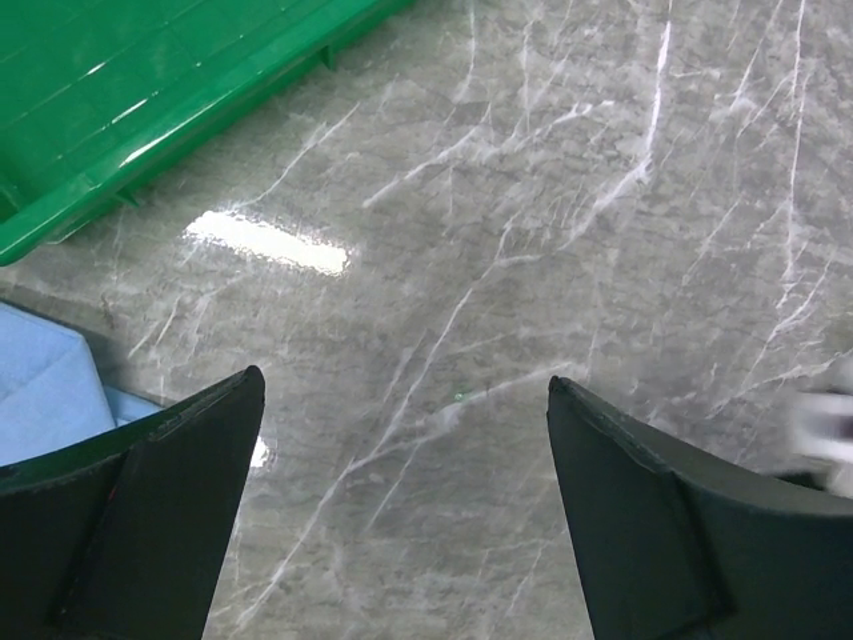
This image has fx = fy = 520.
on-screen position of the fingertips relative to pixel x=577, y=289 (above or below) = below
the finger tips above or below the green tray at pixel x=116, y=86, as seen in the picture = below
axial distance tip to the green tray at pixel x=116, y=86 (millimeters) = 182
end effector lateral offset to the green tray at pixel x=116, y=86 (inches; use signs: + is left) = +6
